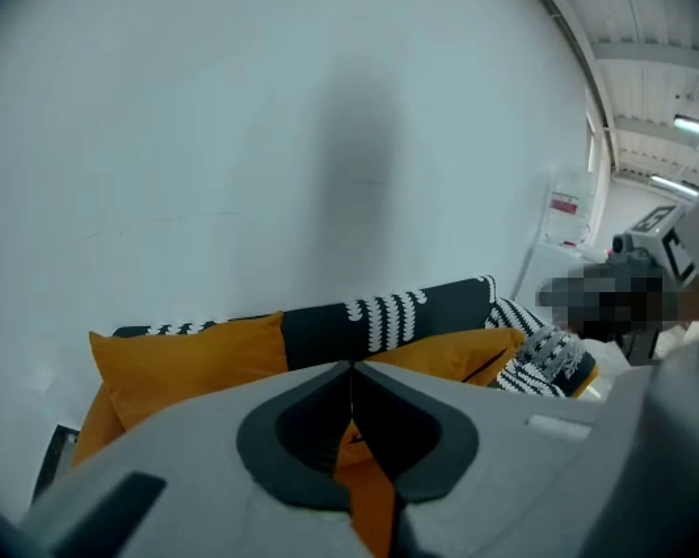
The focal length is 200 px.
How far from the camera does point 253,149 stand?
14.75 inches

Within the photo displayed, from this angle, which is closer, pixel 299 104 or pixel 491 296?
pixel 299 104

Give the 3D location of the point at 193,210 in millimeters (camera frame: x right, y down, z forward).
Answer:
(-370, -159, 380)

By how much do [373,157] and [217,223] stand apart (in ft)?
1.425

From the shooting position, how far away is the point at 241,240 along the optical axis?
45.4cm

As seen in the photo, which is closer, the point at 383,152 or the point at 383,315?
the point at 383,152

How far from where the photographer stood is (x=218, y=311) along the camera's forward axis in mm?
505

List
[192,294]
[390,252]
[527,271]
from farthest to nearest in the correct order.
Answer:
[527,271]
[390,252]
[192,294]

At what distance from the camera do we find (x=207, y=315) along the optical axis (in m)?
0.497

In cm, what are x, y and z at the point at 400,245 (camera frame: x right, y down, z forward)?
(16.8, -10.9, 63.0)

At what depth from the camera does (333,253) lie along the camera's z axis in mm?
558

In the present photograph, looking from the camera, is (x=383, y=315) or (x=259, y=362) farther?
(x=383, y=315)

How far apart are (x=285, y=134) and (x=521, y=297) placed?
1586 millimetres

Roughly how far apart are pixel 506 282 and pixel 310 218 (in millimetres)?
1234

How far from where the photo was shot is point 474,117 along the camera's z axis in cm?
50.6

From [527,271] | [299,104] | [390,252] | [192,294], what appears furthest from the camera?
[527,271]

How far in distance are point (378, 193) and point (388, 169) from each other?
7.5cm

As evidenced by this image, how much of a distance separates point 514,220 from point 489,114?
22.07 inches

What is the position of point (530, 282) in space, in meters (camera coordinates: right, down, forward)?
(1.200, 0.036, 1.040)

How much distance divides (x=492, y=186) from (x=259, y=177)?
868 mm

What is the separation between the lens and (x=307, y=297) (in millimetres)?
590

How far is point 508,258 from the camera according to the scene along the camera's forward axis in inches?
37.17

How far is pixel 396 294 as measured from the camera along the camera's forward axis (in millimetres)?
700
